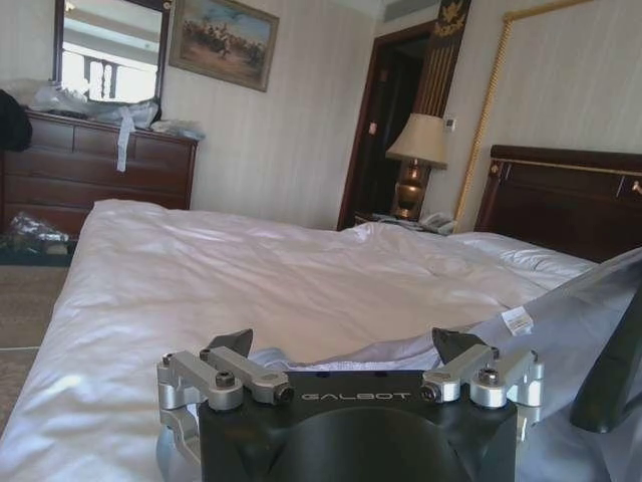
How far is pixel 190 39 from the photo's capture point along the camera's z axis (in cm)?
308.4

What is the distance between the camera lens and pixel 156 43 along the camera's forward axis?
2.970 m

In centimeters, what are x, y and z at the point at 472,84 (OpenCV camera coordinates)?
(102.0, -109.8, 267.4)

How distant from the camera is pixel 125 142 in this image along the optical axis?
8.605 feet

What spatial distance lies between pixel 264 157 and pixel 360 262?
256.0 centimetres

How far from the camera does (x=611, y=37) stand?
194.0 cm

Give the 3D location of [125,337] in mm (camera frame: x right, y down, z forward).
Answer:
(-281, 131, 560)

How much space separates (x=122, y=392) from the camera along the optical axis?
457 millimetres

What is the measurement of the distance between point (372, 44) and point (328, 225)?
1.807 m

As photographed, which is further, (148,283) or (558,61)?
(558,61)

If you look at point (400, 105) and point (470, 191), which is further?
point (400, 105)

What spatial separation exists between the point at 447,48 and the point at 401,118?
3.320ft

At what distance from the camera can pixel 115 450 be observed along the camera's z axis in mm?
381

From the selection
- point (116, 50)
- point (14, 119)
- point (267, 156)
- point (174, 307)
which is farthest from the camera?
point (267, 156)

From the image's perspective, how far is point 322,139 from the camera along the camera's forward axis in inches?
150.70

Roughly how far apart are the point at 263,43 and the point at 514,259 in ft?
8.916

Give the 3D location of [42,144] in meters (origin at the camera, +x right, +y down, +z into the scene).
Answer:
(-1.772, -0.644, 2.470)

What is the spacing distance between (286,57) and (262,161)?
92.4 centimetres

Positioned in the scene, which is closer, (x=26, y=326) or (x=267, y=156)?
(x=26, y=326)

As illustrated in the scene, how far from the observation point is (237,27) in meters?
3.210

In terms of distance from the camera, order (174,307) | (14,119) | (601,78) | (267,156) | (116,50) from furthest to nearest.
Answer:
1. (267,156)
2. (116,50)
3. (14,119)
4. (601,78)
5. (174,307)

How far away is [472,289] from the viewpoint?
46.10 inches

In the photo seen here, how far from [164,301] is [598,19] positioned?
8.100 feet
